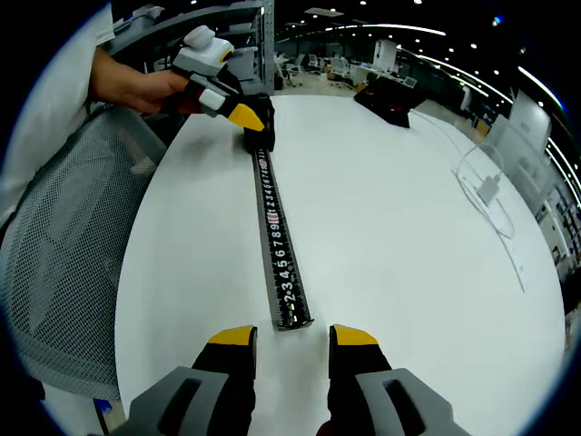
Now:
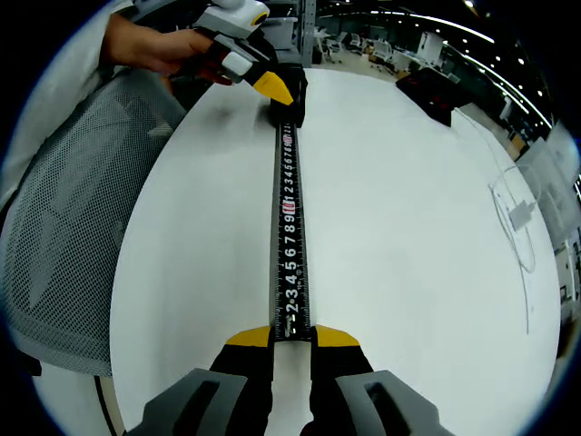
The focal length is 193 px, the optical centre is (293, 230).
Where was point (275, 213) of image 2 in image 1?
[262, 226]
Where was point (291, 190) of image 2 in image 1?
[273, 204]
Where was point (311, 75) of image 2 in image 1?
[277, 103]
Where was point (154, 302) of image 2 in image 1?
[158, 319]
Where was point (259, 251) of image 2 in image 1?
[252, 258]
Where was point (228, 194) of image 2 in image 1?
[217, 215]
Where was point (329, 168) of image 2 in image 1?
[303, 182]
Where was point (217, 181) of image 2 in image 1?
[205, 204]
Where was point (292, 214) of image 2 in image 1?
[277, 223]
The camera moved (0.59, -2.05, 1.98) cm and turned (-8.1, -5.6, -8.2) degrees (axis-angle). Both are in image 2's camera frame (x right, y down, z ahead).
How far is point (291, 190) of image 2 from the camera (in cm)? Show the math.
Same point in image 1: (273, 204)
Lens distortion: small
Corrected for the turn = (273, 204) rotated by (8.1, 5.6, 8.2) degrees = (298, 174)
Disparity in y = 174 - 190 = -16 px
Pixels from centre = 174 - 230 = -56 px
Depth = (focal length * move down - pixels from centre * move ahead) / disparity = (193 * (-2.05) - (-56) * 1.98) / (-16) = (-395.65 - (-110.88)) / (-16) = -284.77 / (-16) = 17.8 cm
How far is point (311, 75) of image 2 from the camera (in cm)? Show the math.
Same point in image 1: (277, 103)
Lens distortion: too large to triangulate
Estimated depth ≈ 38.9 cm
